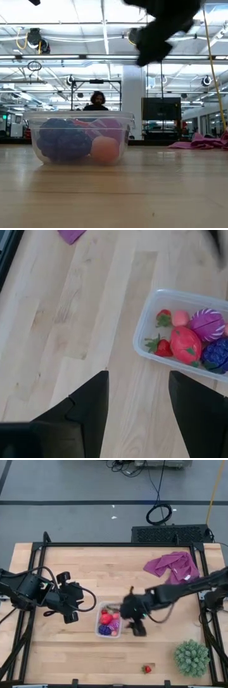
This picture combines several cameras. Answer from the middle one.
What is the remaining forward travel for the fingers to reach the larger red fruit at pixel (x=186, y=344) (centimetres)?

19.9

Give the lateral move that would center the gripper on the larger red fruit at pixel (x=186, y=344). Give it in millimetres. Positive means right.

+88

